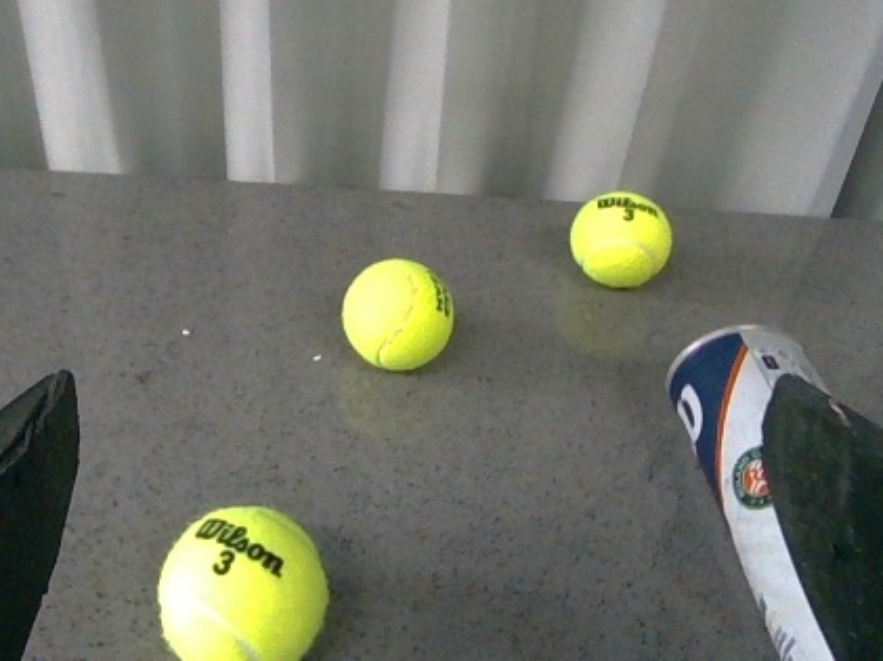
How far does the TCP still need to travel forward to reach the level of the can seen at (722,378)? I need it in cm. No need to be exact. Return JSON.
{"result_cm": 23}
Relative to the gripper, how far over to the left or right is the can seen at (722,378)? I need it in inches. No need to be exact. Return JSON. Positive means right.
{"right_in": 7}
